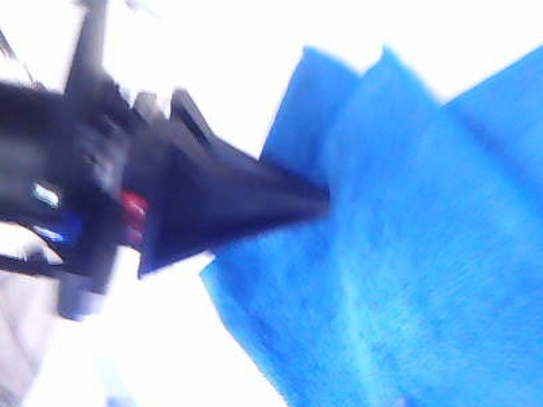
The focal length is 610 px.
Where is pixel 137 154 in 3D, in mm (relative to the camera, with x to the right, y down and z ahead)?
(-50, -18, 232)

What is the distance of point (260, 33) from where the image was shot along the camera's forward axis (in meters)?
0.312

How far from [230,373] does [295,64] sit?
169 mm

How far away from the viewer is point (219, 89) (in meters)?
0.334

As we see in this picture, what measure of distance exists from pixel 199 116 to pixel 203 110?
2.59 inches

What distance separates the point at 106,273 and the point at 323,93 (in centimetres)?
12.6

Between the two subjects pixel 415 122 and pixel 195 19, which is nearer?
pixel 415 122

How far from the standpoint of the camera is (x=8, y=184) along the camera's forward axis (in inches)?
9.40

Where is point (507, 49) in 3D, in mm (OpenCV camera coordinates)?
(90, -59, 227)

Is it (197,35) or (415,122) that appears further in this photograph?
(197,35)

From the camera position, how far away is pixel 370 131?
26.4 centimetres

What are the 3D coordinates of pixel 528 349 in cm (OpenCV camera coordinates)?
(9.2, 5.2, 21.7)

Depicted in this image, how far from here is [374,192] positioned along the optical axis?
263mm

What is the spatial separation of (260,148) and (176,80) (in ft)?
0.252

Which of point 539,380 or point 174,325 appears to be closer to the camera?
point 539,380

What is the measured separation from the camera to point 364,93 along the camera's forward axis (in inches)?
10.49

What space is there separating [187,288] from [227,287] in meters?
0.042

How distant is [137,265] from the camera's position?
10.10 inches

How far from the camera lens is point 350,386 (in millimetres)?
283

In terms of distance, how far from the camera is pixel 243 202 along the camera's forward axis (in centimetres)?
26.7

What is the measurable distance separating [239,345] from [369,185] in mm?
120
